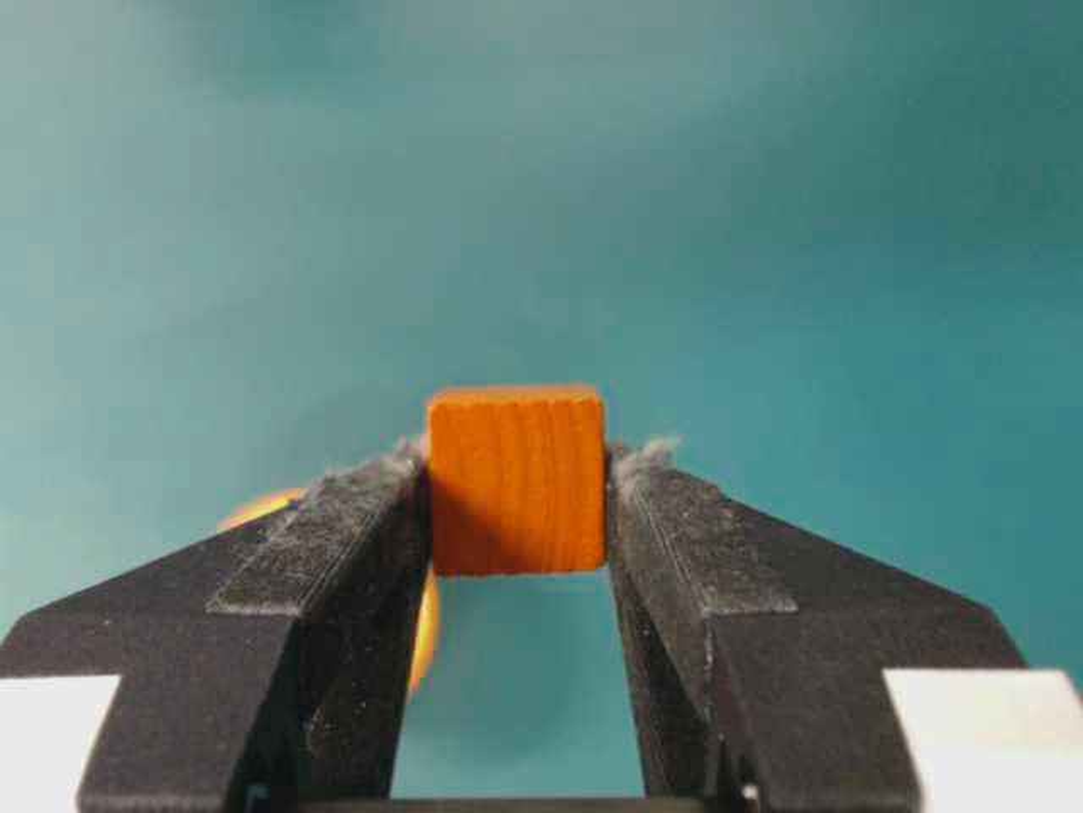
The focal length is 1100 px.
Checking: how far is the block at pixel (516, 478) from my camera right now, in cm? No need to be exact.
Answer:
Approximately 14 cm.
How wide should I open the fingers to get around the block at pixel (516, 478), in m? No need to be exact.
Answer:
It's about 0.02 m across.
